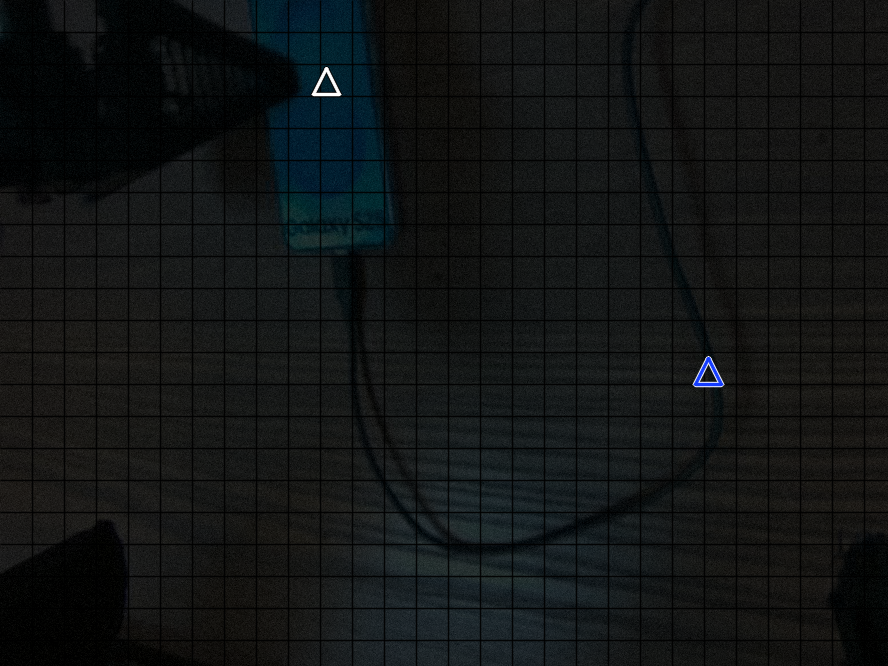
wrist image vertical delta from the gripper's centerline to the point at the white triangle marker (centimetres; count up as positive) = 2
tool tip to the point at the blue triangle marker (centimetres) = 22
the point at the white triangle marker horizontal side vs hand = left
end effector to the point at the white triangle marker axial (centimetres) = 28
